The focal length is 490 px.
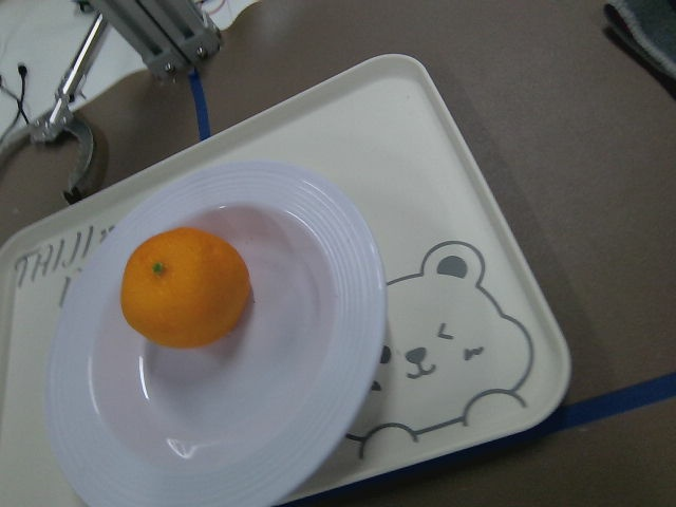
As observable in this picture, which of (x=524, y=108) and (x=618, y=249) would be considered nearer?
(x=618, y=249)

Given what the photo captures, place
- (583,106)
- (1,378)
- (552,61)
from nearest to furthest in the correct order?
1. (583,106)
2. (552,61)
3. (1,378)

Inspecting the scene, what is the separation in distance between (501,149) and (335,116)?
122 millimetres

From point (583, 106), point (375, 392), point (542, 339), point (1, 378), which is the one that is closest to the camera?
point (542, 339)

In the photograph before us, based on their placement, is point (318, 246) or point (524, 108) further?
point (524, 108)

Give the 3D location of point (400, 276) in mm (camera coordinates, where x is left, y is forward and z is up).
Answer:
(-36, 283, -14)

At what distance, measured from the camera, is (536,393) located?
9.14 inches

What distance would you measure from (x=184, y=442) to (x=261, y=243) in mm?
118

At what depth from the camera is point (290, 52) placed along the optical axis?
0.405 meters

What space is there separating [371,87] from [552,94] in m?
0.121

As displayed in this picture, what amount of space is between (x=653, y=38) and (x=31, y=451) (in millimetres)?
472

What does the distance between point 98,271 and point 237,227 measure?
96mm

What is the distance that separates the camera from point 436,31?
35.3 centimetres

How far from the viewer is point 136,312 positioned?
25.3 cm

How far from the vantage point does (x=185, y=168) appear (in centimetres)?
37.9

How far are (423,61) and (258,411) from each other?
25.9cm

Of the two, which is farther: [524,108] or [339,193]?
[524,108]

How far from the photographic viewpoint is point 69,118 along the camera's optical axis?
454 millimetres

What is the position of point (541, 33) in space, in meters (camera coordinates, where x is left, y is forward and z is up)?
(-0.132, 0.317, 0.143)

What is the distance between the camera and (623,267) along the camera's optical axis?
0.241 metres

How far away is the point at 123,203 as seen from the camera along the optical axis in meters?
0.391

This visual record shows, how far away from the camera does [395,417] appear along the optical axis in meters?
0.252

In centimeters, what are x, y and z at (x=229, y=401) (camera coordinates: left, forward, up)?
(6.1, 27.5, -8.5)
